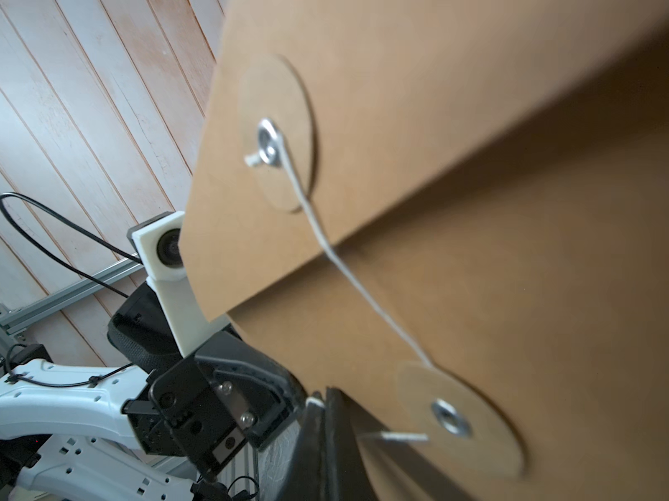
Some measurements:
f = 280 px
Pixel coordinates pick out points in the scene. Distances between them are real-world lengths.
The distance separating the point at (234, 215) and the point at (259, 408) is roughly 118 mm.
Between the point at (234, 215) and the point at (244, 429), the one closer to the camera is the point at (234, 215).
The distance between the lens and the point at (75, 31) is 476 mm.
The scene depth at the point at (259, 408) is 151 mm.
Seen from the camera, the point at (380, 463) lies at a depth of 96 mm.
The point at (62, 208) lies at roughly 518 mm from the camera.
